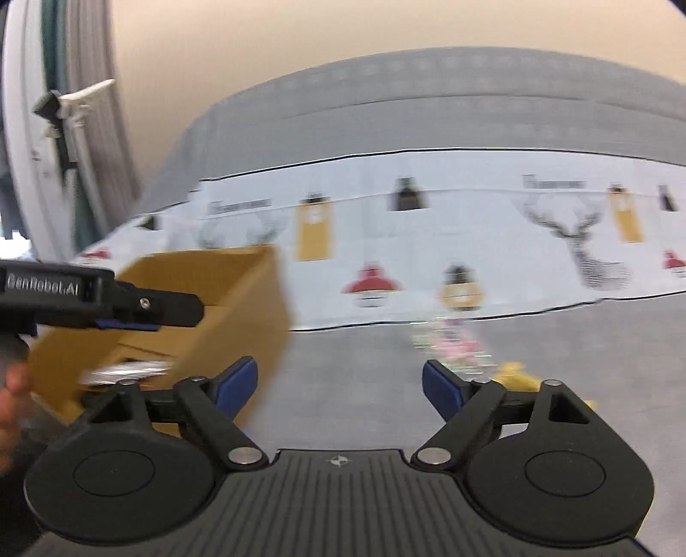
The point at x=517, y=224 sits 471 millimetres from the camera.
The distance of the point at x=433, y=184 from the point at x=346, y=274 is about 220 millimetres.
Measured from the camera, the point at x=346, y=274 is 507 millimetres away.
